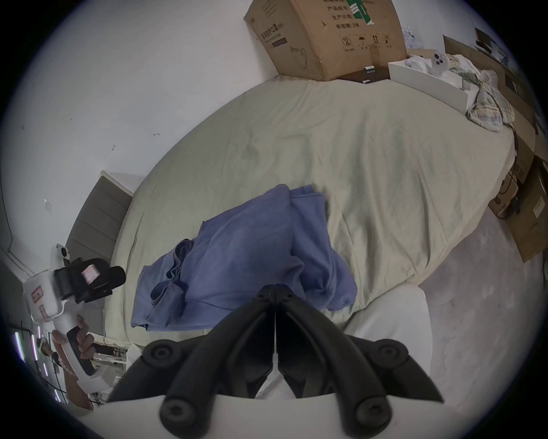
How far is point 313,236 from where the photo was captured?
18.4 centimetres

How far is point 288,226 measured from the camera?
203 millimetres

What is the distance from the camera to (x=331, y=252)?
166 millimetres

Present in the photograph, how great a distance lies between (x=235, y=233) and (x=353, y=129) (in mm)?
281

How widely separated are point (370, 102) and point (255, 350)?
1.545 ft

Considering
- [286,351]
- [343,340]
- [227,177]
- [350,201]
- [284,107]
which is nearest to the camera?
[343,340]

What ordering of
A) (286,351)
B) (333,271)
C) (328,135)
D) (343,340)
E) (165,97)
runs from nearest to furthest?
1. (343,340)
2. (286,351)
3. (333,271)
4. (328,135)
5. (165,97)

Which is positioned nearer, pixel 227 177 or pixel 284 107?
pixel 227 177

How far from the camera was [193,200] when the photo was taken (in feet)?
1.225

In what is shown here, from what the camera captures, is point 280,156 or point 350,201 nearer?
point 350,201

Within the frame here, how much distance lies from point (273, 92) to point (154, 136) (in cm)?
89.7

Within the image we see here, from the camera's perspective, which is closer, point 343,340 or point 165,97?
point 343,340

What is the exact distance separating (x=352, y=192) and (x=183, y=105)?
1.156 meters

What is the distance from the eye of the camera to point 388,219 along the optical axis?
16.1cm

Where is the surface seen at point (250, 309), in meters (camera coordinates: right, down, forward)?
(-0.012, 0.047, 0.077)

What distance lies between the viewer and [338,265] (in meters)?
0.158

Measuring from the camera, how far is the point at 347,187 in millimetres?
205

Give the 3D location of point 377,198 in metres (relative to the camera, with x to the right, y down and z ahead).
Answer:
(0.132, -0.027, 0.179)

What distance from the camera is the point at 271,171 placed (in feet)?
0.950

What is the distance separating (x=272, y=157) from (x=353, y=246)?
0.749 ft

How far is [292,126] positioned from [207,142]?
0.382m

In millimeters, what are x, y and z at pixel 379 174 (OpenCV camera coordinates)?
(148, -63, 191)

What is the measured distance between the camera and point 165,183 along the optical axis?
0.587m
